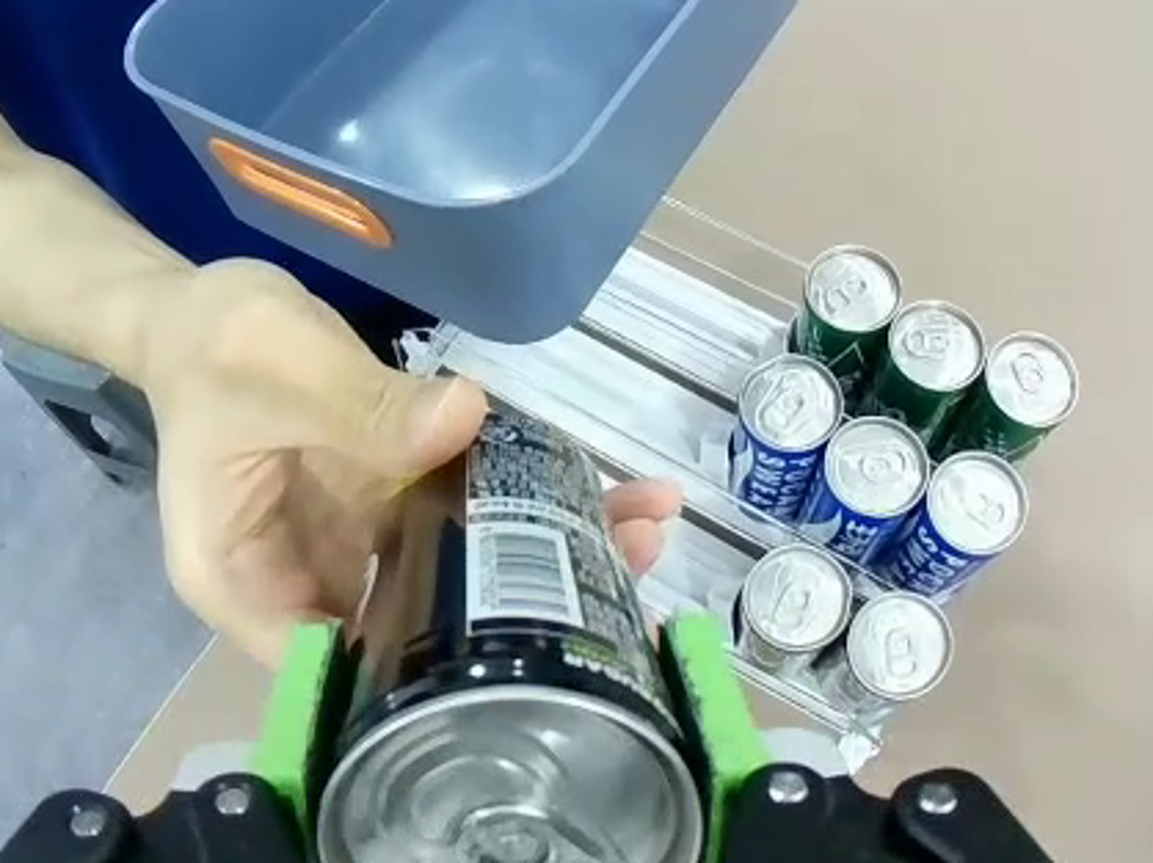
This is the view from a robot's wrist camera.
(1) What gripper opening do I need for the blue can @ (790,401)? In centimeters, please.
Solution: Close to 4.5 cm.
